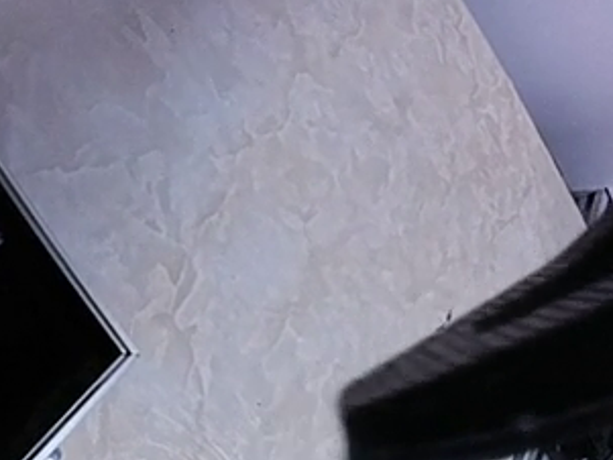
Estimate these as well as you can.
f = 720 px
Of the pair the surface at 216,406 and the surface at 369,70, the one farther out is the surface at 369,70.
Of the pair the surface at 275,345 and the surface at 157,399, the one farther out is the surface at 275,345.
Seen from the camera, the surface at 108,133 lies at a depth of 10.2 in.
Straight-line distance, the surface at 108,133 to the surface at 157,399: 3.9 in.
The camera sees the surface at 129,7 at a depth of 11.2 in.
